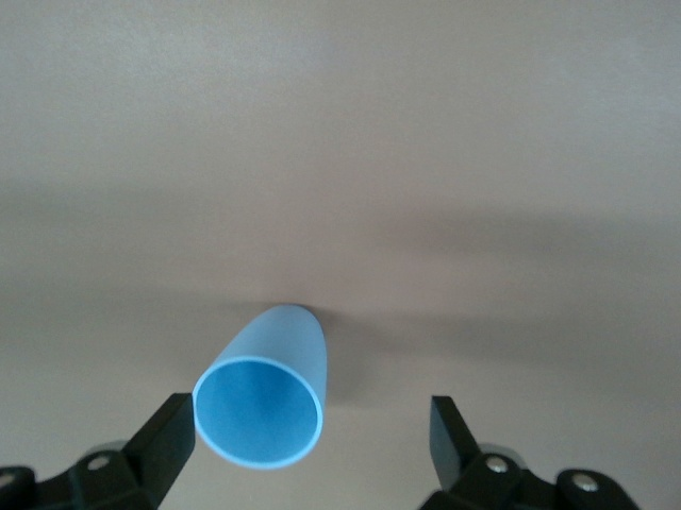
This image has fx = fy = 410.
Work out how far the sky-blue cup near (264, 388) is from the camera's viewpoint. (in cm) 30.6 centimetres.
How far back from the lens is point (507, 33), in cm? 26.6 centimetres.
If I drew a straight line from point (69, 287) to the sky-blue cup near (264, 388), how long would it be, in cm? 18.6 centimetres.
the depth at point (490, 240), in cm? 30.6 centimetres.
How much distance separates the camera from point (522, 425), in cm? 35.1 centimetres.
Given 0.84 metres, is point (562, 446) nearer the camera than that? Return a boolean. True
